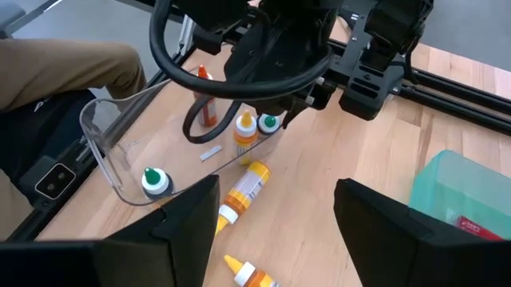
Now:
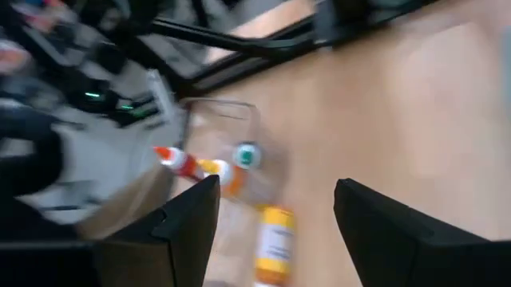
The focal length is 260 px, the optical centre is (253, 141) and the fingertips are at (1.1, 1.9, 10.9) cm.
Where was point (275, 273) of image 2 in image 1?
[239, 204]
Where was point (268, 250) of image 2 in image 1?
[241, 188]
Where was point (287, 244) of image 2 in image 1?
[256, 189]
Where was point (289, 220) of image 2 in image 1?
[265, 176]
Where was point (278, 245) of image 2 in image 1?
[250, 187]
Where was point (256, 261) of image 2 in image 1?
[229, 190]
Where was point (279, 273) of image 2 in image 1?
[242, 205]
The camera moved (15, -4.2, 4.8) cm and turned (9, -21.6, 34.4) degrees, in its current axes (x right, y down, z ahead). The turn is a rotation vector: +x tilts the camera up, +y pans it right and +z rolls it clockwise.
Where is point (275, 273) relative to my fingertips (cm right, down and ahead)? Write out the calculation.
In image 1: (239, 204)
Lens distortion: small
Without the rotation = (239, 204) rotated by (-9, 21.6, -34.4) degrees = (394, 219)
Disparity in x = 394 - 275 = 119 px
Pixels from centre = 394 - 253 = 141 px
Depth = (focal length × move right - pixels from centre × move ahead) / disparity = (260 × 15 - 141 × 4.8) / 119 = (3900 - 676.8) / 119 = 3223.2 / 119 = 27.1 cm
Right of the camera ≈ 2.2 cm
Down from the camera ≈ 13.9 cm
From the fingertips = (right, down, depth) - fingertips = (2.2, 13.9, 27.1) - (1.1, 1.9, 10.9) = (1.1, 12.0, 16.2) cm
Between the fingers? no
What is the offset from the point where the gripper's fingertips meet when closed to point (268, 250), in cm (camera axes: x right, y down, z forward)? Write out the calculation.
In image 1: (241, 188)
Lens distortion: small
Without the rotation = (241, 188) rotated by (-9, 21.6, -34.4) degrees = (384, 202)
Disparity in x = 384 - 268 = 116 px
Pixels from centre = 384 - 253 = 131 px
Depth = (focal length × move right - pixels from centre × move ahead) / disparity = (260 × 15 - 131 × 4.8) / 116 = (3900 - 628.8) / 116 = 3271.2 / 116 = 28.2 cm
Right of the camera = (x - centre x) × depth / focal length = (268 - 253) × 28.2 / 260 = 1.6 cm
Down from the camera = (y - centre y) × depth / focal length = (250 - 141) × 28.2 / 260 = 11.8 cm
From the fingertips = (right, down, depth) - fingertips = (1.6, 11.8, 28.2) - (1.1, 1.9, 10.9) = (0.5, 9.9, 17.3) cm
Between the fingers? no
